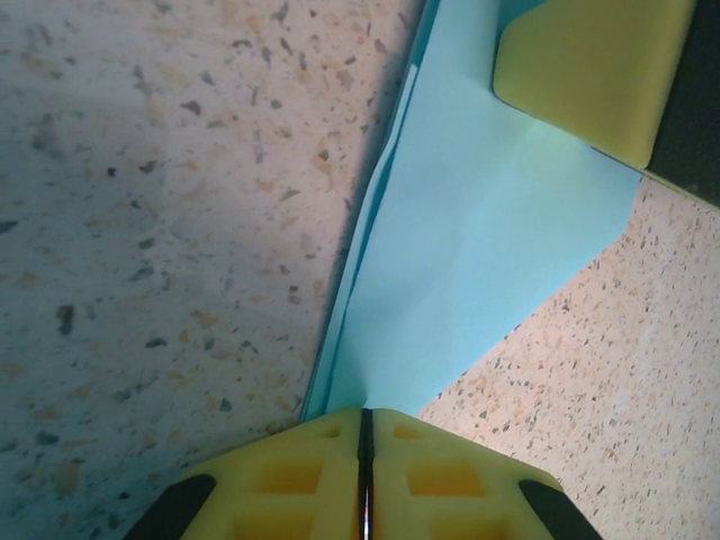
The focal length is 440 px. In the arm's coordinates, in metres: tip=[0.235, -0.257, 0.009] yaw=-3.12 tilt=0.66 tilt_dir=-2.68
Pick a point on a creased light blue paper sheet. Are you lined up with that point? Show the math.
Creased light blue paper sheet: pixel (498, 205)
Where the gripper would land, going straight down: (359, 425)
Error right in the picture ≈ 0.040 m
Error up in the picture ≈ 0.046 m
Picture right, in the arm's axes = (cos(yaw), sin(yaw)) = (cos(-3.12), sin(-3.12)) = (-1.000, -0.022)
Picture up, in the arm's axes = (-sin(yaw), cos(yaw)) = (0.022, -1.000)
Move = error right · picture right + error up · picture up = 0.040 · (-1.000, -0.022) + 0.046 · (0.022, -1.000) = (-0.039, -0.047) m
Target = tip + move = (0.235, -0.257) + (-0.039, -0.047) = (0.196, -0.304) m
Distance to move = √((-0.039)² + (-0.047)²) = 0.061 m
Lined up (within 0.02 m)? 0.061 ≥ 0.02, so no
